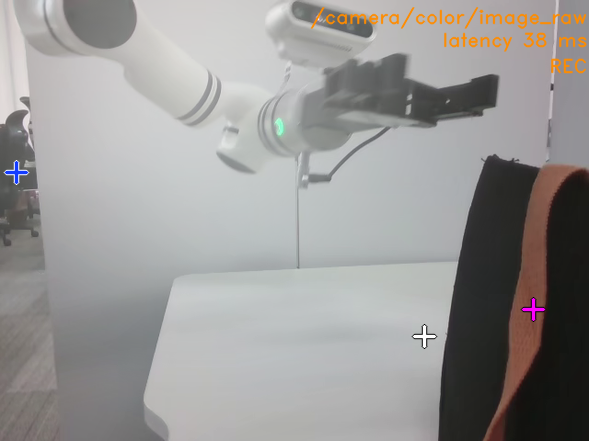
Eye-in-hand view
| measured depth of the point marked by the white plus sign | 61.8 cm |
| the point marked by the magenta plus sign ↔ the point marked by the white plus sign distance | 38.0 cm |
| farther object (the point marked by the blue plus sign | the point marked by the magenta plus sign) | the point marked by the blue plus sign |
